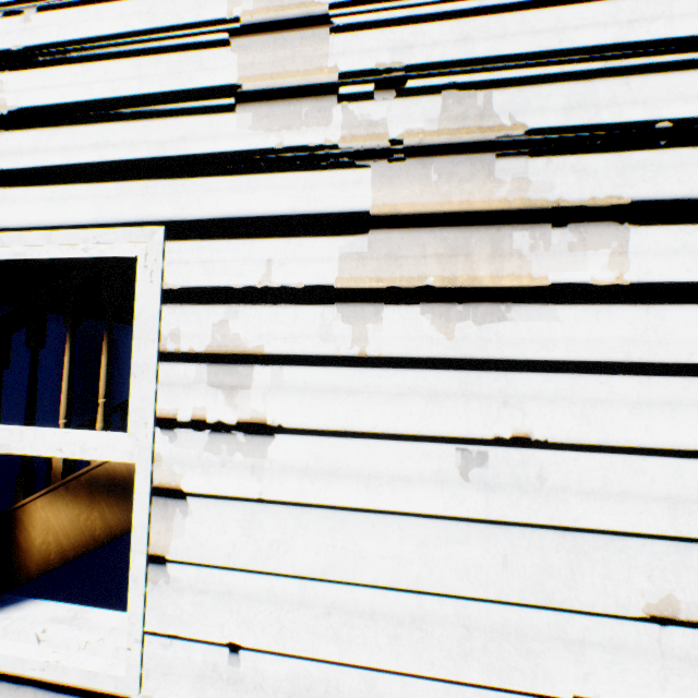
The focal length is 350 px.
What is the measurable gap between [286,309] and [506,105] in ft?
3.11

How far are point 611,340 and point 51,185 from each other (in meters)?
2.03

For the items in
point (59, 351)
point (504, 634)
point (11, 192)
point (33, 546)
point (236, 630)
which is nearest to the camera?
point (504, 634)

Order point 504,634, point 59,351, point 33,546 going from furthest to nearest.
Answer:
point 59,351, point 33,546, point 504,634

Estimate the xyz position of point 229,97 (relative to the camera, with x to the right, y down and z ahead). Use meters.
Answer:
(-0.43, -0.90, 1.25)

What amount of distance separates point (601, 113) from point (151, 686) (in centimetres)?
233

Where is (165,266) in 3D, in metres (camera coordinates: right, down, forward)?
(-0.66, -0.29, 1.25)

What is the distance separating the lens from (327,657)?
3.58 feet

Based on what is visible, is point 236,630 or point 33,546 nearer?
point 236,630

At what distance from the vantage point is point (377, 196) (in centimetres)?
114

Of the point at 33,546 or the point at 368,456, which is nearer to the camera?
the point at 368,456

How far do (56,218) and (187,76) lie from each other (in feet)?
2.38

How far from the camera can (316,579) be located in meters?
1.11

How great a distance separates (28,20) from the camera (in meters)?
1.40

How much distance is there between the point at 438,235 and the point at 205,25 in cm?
117

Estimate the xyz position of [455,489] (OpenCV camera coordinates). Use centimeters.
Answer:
(32, 43, 106)

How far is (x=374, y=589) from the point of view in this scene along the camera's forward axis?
1.08 m

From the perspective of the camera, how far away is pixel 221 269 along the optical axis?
121 centimetres

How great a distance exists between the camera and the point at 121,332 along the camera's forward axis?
36.0ft

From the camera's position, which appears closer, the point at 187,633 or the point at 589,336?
the point at 589,336

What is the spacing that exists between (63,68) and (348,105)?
1.16m

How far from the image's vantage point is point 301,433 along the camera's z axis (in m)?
1.14

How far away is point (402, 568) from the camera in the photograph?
1069 mm
